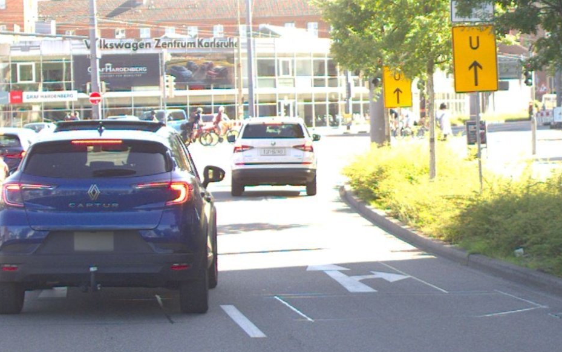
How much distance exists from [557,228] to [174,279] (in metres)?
7.28

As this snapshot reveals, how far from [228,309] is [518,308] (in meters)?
2.44

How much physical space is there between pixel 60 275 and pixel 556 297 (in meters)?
4.76

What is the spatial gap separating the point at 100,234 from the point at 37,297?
1.05 metres

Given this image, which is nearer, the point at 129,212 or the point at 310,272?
the point at 129,212

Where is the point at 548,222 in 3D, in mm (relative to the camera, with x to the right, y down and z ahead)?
(2877, 499, 22259)

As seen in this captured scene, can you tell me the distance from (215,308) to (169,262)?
2.18ft

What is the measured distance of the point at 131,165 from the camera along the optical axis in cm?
1646

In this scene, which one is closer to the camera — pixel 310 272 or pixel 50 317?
pixel 50 317

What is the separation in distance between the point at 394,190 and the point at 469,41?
8.53 m

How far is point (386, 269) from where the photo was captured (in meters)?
21.9

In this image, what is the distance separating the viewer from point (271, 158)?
140 feet

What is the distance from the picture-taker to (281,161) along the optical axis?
140ft

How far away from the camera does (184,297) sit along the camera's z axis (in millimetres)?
16429

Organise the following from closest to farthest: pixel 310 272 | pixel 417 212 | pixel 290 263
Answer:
pixel 310 272 < pixel 290 263 < pixel 417 212

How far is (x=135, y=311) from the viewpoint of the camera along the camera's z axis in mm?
17495

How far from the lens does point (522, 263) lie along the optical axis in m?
21.1

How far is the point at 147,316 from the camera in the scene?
55.6 feet

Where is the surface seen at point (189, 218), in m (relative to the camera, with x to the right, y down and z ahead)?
(-0.72, 0.33, 16.37)

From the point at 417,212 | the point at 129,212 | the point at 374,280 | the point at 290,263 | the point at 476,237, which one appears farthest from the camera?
the point at 417,212

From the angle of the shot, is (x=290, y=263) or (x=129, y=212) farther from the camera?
(x=290, y=263)

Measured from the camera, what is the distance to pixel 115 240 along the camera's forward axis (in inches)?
644

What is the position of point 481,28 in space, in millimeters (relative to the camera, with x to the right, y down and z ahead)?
(2679, -1957, 27643)
